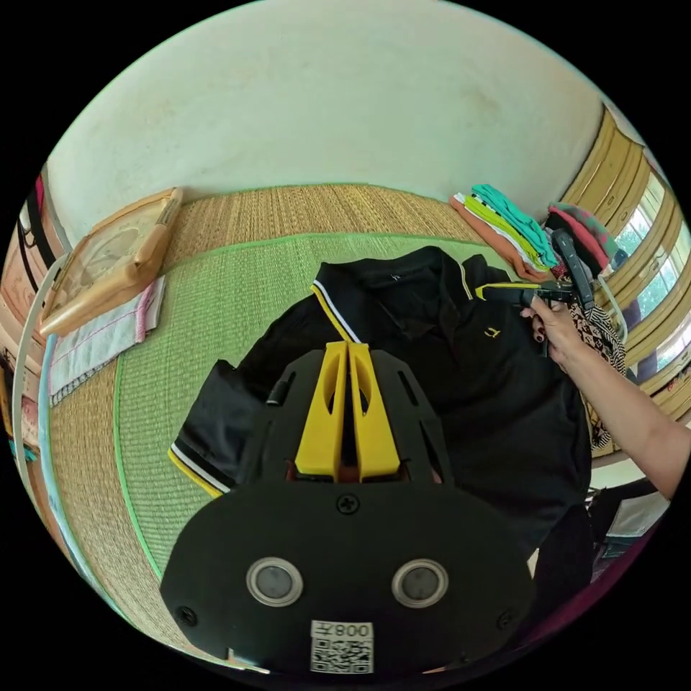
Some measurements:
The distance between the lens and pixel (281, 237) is 31.4 cm.
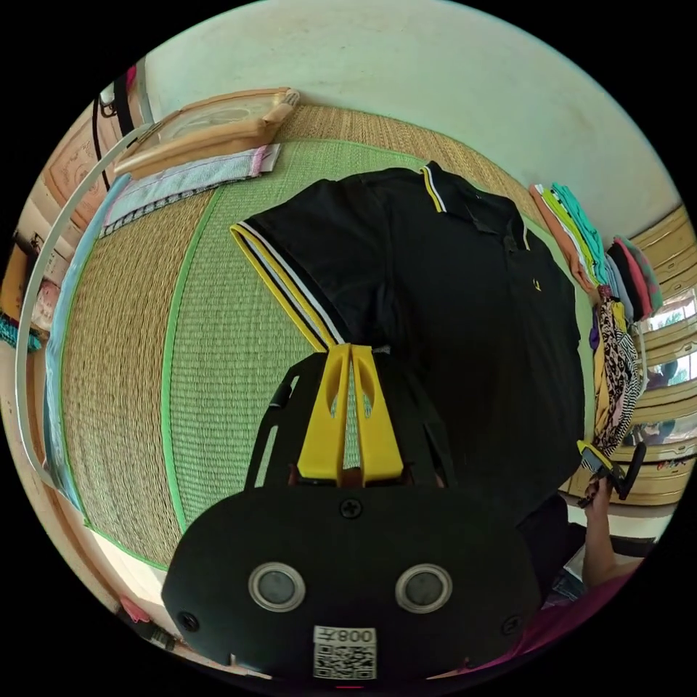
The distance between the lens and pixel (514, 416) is 23.5 cm.
